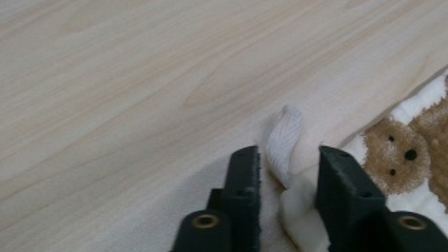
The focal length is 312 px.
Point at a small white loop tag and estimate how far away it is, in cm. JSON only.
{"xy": [284, 144], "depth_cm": 12.1}
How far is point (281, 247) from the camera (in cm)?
10.5
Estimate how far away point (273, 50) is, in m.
0.144
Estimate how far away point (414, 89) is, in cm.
13.9
